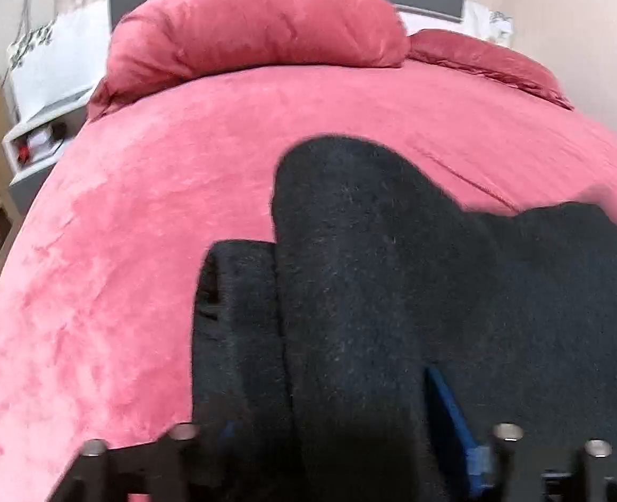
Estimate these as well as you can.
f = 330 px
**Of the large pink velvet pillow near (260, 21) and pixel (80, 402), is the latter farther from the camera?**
no

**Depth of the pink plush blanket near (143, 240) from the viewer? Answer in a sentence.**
Along the camera's viewing axis, the pink plush blanket near (143, 240) is 23.6 cm out.

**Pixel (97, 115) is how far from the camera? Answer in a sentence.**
Pixel (97, 115) sits 58.0 cm from the camera.

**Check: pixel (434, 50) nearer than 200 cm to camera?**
yes

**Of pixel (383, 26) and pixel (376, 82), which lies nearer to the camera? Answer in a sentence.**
Of pixel (376, 82) and pixel (383, 26), the one nearer the lens is pixel (376, 82).

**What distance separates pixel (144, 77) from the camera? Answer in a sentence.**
Pixel (144, 77) sits 58.5 cm from the camera.

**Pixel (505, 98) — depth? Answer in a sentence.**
Relative to the camera, pixel (505, 98) sits at a depth of 67.6 cm.

